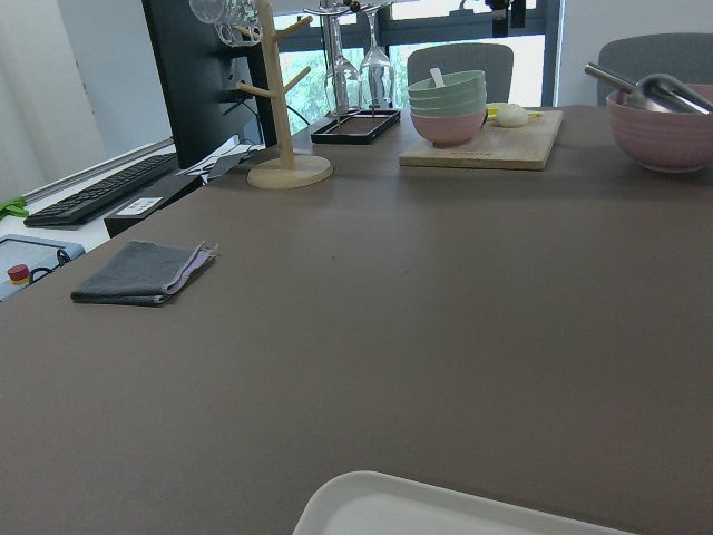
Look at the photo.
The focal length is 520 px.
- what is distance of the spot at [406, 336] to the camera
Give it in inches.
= 18.2
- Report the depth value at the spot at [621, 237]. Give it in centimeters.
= 58.4
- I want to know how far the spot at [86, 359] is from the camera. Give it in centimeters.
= 48.0
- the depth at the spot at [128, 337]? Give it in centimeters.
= 50.5
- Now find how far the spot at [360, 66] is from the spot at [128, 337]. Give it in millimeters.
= 857
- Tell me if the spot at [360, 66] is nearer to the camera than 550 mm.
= No
